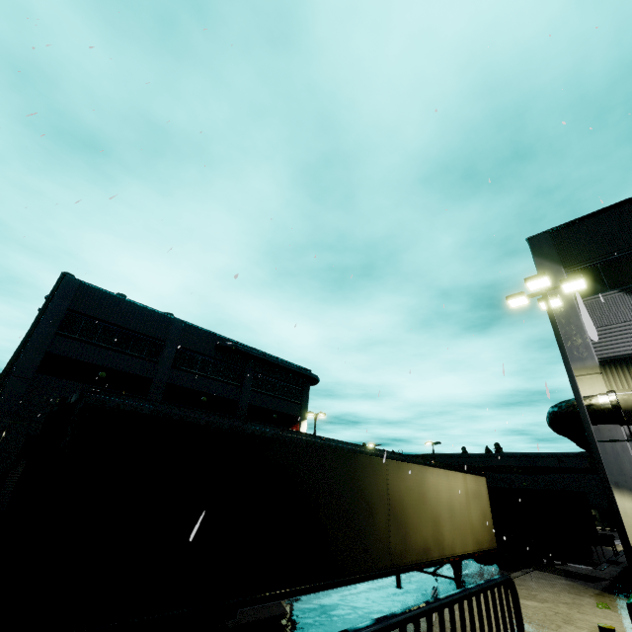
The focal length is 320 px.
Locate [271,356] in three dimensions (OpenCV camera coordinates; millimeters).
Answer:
(-4883, 4454, 34344)

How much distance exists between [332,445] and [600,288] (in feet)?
46.8

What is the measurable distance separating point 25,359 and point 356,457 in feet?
74.0

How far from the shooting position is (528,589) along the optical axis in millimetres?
11422

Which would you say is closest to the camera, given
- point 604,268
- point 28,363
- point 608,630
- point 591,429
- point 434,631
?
point 608,630

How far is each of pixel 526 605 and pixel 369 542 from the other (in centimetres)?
638

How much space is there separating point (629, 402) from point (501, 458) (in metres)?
62.5

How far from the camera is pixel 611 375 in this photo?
1241cm

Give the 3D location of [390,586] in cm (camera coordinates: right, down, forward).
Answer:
(272, 986, 1153)

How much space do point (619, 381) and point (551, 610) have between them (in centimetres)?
830

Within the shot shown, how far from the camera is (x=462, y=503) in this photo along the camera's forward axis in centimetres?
1150

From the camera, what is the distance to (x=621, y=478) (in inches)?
435

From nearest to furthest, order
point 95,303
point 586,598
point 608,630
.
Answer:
point 608,630
point 586,598
point 95,303

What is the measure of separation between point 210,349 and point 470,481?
2351cm

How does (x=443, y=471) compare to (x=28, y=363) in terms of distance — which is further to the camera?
(x=28, y=363)

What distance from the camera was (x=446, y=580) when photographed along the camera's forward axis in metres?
12.9

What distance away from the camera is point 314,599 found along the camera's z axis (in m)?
9.55

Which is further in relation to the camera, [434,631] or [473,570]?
[473,570]

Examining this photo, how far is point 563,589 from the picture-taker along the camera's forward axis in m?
11.8

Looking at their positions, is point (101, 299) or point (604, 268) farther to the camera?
point (101, 299)

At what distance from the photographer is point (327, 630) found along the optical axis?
7.58 meters

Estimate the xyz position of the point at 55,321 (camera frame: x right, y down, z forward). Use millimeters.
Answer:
(-17691, 369, 21484)

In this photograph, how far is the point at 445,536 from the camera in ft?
33.0
